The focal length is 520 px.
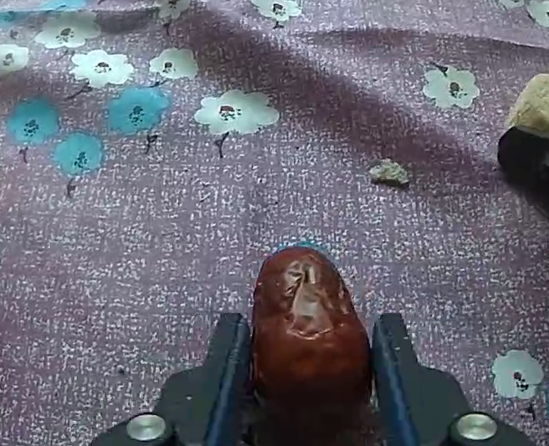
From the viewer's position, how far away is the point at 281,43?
17.8cm

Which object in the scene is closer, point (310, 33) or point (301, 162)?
point (301, 162)

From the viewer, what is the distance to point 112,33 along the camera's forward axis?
0.19 meters

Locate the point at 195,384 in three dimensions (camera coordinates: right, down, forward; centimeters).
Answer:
(-1.5, 3.1, 9.5)

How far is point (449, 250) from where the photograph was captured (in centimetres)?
15.1

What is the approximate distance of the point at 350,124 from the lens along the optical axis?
0.17 meters

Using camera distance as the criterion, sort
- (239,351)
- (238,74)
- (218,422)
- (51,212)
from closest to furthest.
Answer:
(218,422), (239,351), (51,212), (238,74)

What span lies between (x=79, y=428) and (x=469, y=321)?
114mm

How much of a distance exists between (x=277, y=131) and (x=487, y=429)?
4.80 inches

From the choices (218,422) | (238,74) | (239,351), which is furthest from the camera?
(238,74)

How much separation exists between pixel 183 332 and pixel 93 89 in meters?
0.10

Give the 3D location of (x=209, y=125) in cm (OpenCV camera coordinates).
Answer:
(-2.2, -3.3, 17.1)

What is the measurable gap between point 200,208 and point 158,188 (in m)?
0.02

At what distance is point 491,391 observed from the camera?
13.0 cm

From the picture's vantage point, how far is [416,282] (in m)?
0.15

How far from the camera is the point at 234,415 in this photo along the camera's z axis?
3.68 inches

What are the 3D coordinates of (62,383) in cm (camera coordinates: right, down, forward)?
(-5.9, 4.5, 12.9)

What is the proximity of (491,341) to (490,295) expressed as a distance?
0.01m

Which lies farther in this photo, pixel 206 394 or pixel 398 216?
pixel 398 216

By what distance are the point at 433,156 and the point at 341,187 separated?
33 millimetres

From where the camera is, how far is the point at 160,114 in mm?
172

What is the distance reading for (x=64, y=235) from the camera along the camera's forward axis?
0.496 feet

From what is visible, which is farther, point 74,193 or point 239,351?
point 74,193
